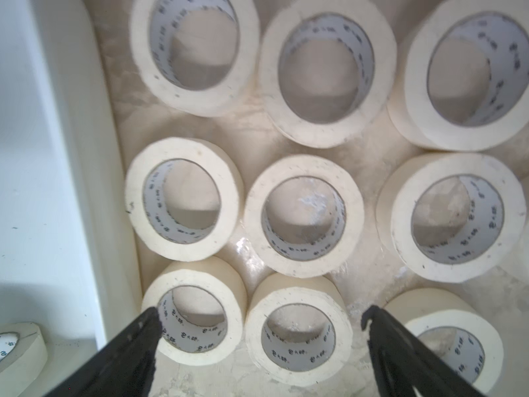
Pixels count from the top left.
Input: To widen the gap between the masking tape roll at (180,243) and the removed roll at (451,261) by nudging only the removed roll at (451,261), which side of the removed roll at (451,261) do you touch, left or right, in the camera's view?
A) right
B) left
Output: B
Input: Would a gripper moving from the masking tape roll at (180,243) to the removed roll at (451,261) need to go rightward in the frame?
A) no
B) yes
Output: B
